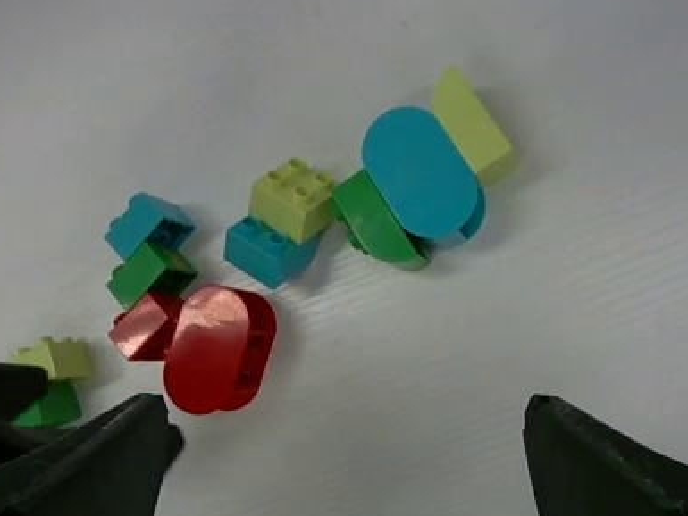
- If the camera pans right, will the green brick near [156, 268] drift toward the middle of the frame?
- no
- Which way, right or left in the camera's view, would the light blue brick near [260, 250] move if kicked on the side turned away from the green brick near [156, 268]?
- left
